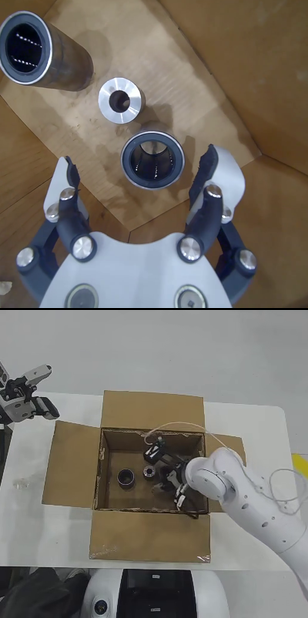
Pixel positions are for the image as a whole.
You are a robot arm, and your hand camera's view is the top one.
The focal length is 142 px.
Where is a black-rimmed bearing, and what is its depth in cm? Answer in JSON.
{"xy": [153, 160], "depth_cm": 16.1}
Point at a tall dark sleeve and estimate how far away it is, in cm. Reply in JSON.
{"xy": [46, 60], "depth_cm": 9.6}
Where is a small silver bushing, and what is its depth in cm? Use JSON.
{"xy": [121, 101], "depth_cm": 14.3}
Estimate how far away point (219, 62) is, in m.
0.118
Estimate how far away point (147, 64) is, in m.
0.151
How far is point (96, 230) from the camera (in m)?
0.178
